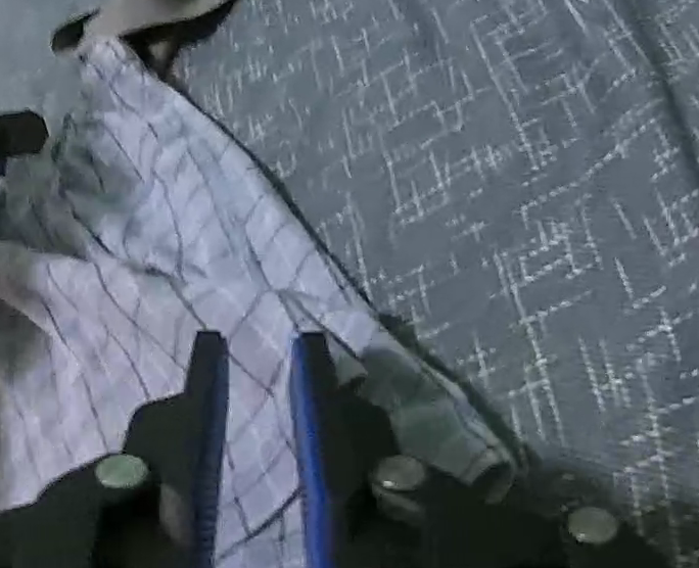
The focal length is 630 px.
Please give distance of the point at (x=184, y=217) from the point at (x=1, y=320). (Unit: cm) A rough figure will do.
Roughly 9 cm.
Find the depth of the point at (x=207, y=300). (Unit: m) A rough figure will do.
Depth: 0.17 m.
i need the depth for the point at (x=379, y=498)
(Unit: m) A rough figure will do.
Looks like 0.08 m.
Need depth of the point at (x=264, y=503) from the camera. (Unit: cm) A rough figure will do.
14 cm, roughly.
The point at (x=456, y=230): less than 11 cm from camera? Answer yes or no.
No.
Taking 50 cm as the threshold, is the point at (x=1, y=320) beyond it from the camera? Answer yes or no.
No.
